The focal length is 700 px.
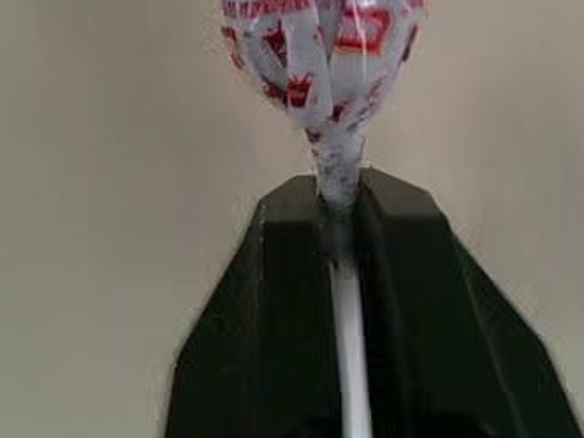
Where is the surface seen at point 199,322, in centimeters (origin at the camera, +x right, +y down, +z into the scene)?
(-0.9, 1.0, 7.0)

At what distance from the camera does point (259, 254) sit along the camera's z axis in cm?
7.4

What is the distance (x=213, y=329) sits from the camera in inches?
2.75

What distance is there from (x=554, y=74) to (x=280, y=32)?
0.060 m

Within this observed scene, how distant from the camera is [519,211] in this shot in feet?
0.380

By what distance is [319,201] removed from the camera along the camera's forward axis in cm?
8.7

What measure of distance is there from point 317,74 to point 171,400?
3.8 cm

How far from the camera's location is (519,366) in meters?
0.066

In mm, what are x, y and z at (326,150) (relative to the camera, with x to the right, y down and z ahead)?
(4, -9, 85)

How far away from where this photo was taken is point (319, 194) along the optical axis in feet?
0.288

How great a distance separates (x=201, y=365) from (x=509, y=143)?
72 mm

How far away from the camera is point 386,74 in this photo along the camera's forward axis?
8.2 cm

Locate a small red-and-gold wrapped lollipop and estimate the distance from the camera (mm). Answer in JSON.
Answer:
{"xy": [322, 25], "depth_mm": 77}

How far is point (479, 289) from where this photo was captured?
0.071 m

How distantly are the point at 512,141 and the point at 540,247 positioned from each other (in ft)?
0.060
